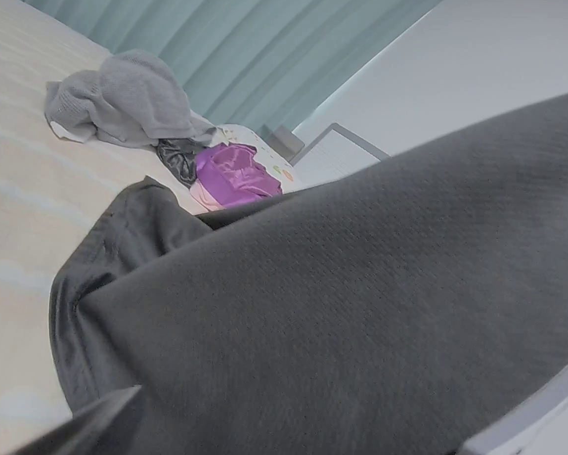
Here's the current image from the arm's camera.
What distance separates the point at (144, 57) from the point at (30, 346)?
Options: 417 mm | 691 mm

417 mm

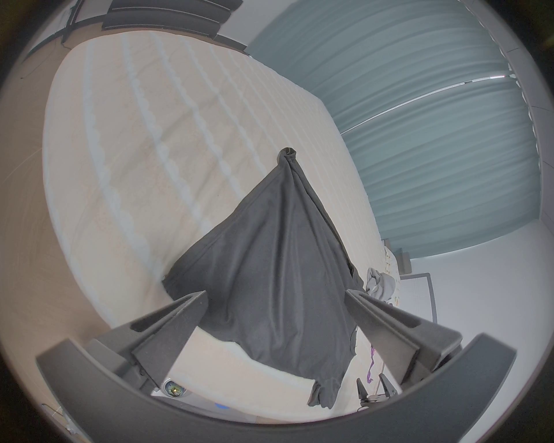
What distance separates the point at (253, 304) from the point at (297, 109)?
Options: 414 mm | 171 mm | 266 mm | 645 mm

645 mm

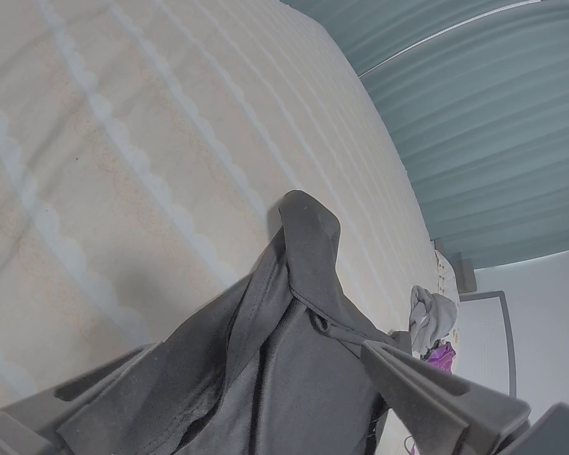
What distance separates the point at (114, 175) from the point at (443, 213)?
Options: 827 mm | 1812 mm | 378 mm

1812 mm

